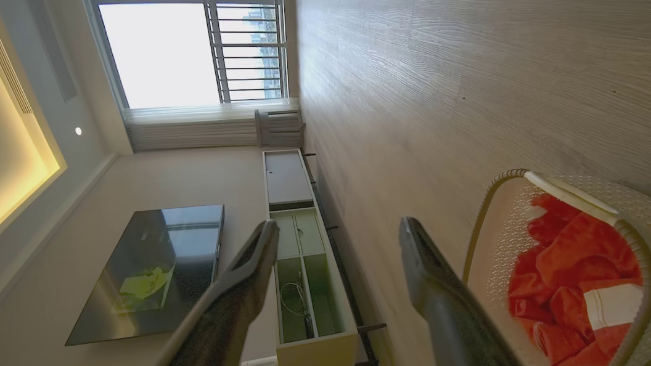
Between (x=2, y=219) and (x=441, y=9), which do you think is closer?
(x=441, y=9)

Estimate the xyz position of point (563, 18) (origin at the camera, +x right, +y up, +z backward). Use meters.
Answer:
(0.360, 0.249, -0.435)

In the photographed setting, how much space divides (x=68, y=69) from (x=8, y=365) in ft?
9.48

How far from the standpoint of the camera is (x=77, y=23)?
306.1 centimetres

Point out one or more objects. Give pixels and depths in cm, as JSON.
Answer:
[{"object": "low cabinet", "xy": [306, 265], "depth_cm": 181.1}, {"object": "TV", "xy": [151, 271], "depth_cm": 204.1}]

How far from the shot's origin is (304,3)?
2730 mm

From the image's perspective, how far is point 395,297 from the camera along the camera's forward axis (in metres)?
1.33

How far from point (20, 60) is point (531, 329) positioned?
399.8cm

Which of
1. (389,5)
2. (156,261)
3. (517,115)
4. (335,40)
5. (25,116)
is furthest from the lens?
(25,116)

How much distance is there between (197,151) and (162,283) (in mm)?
2171

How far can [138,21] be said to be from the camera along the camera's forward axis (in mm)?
3363

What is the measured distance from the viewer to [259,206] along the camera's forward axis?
278.6 centimetres

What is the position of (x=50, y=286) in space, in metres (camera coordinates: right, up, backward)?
(-1.891, -0.716, -2.105)

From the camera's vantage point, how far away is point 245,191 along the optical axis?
3.00 metres

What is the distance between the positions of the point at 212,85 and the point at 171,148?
0.93m

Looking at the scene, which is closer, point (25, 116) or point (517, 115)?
point (517, 115)

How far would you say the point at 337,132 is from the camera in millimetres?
2055

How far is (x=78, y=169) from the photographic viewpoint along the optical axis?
323.5 centimetres
